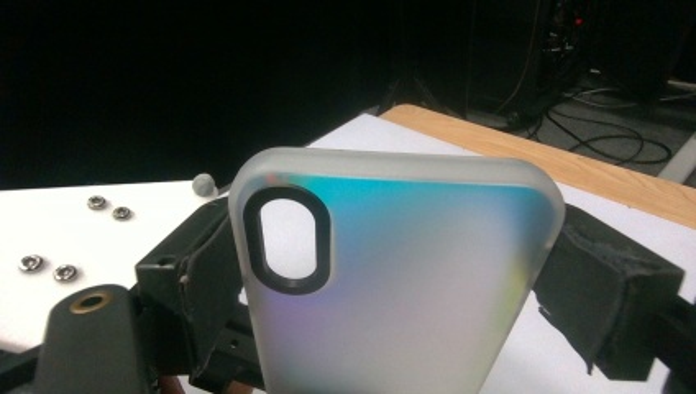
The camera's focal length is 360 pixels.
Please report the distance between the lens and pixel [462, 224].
7.2 centimeters.
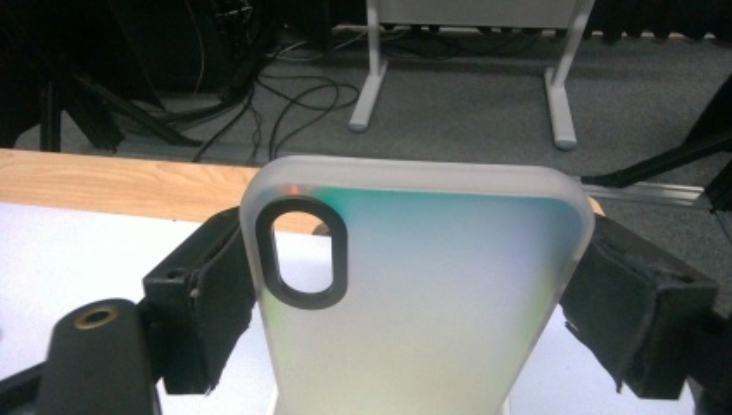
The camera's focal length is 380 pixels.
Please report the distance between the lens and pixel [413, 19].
145.5 centimeters.
